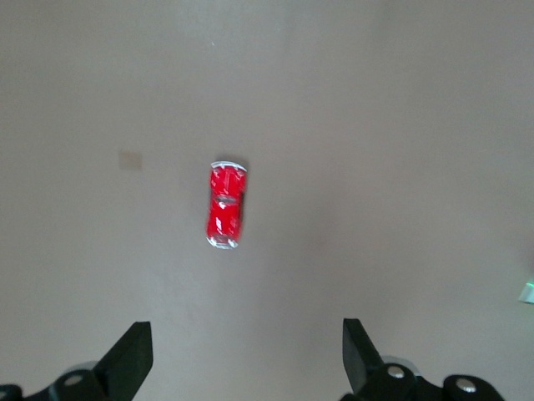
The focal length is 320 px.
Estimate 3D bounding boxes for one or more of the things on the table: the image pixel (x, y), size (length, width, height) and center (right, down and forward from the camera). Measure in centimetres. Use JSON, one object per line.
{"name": "red toy car", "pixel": [228, 179], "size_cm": [11.8, 4.5, 2.2], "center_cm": [-5.4, 0.9, 42.7]}

